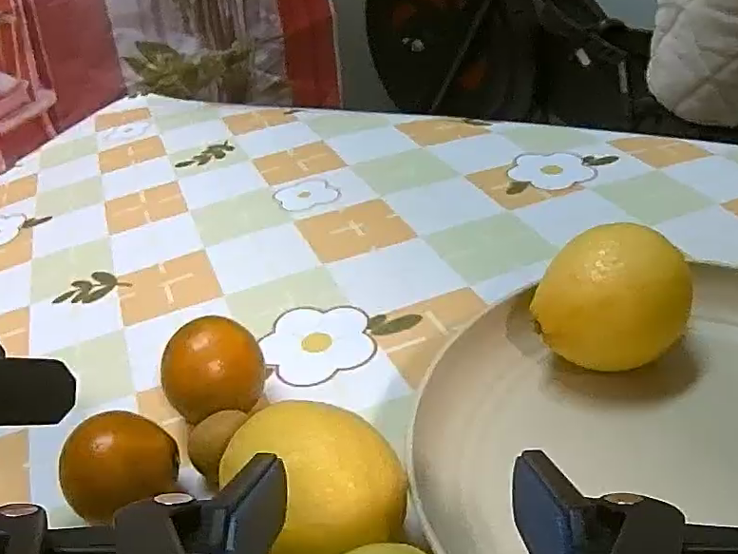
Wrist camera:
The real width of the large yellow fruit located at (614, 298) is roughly 5.5 centimeters.
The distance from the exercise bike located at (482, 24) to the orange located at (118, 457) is 115.6 centimeters.
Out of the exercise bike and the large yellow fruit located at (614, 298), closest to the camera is the large yellow fruit.
